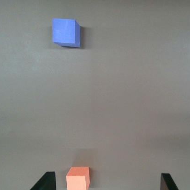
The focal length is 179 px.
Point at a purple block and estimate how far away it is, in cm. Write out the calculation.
Location: (66, 32)
Edges: (52, 32), (80, 32)
Apparent size = 80 - 52 = 28 px
Real size ≈ 7.8 cm
Depth = focal length × real size / apparent size = 179 × 7.8 / 28 = 49.9 cm
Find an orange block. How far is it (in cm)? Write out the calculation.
Location: (78, 180)
Edges: (66, 180), (90, 180)
Apparent size = 90 - 66 = 24 px
Real size ≈ 7.9 cm
Depth = focal length × real size / apparent size = 179 × 7.9 / 24 = 58.9 cm
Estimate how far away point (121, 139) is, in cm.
58.7
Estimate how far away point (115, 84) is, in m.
0.553
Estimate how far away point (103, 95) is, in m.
0.559
